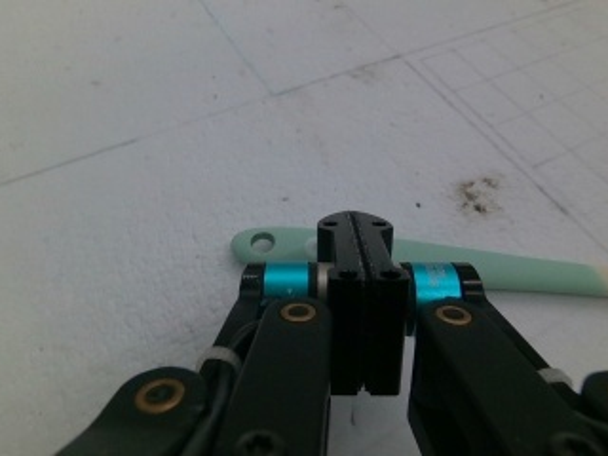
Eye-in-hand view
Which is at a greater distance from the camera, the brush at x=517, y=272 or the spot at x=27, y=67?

The spot at x=27, y=67.

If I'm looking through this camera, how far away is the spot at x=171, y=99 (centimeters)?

16.4 centimeters.

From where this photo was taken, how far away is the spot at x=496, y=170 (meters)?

0.151 meters.

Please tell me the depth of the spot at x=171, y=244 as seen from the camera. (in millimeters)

128 millimeters.

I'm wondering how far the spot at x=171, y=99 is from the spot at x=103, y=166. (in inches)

1.6 inches.

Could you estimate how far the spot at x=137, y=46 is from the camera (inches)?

7.2 inches.

